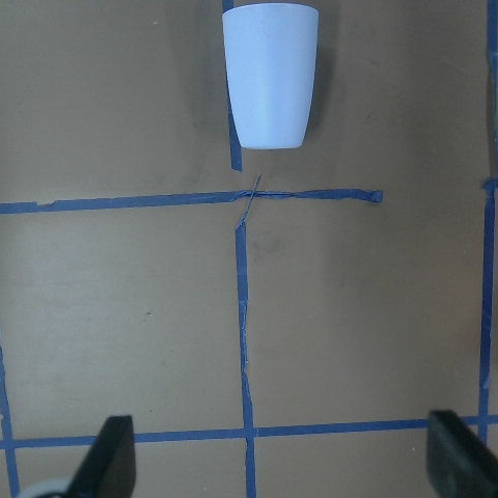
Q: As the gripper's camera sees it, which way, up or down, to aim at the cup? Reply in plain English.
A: In the picture, up.
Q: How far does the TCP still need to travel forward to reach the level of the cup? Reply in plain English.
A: 0.241 metres ahead.
